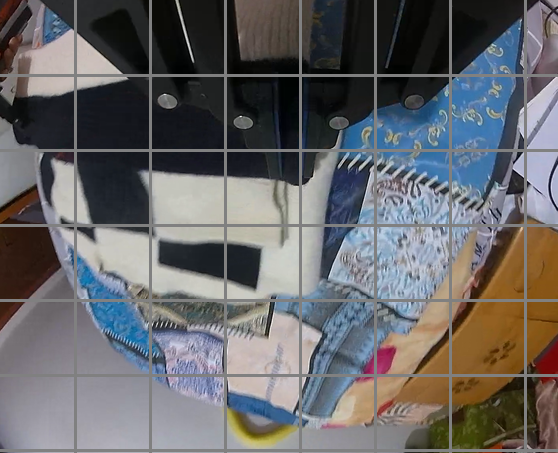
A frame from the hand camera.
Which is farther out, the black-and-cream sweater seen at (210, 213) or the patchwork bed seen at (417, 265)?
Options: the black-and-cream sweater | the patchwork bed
the patchwork bed
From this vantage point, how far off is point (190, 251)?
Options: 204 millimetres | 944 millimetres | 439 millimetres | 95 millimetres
204 millimetres
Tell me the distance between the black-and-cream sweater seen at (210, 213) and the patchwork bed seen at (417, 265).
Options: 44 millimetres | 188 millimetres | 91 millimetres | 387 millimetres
188 millimetres
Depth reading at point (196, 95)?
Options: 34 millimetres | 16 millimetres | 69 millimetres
69 millimetres
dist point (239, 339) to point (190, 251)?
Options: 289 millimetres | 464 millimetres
289 millimetres
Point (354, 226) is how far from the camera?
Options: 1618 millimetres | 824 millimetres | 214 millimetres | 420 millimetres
214 millimetres
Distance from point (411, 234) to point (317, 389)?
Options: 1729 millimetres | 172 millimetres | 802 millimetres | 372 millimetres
372 millimetres
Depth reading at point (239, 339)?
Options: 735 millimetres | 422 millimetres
422 millimetres
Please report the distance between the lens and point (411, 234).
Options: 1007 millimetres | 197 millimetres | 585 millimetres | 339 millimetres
197 millimetres
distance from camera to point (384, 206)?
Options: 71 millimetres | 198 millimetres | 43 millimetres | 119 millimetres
198 millimetres
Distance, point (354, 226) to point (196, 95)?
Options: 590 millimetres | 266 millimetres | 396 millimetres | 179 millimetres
179 millimetres
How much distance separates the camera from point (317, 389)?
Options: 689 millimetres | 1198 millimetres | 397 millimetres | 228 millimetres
397 millimetres
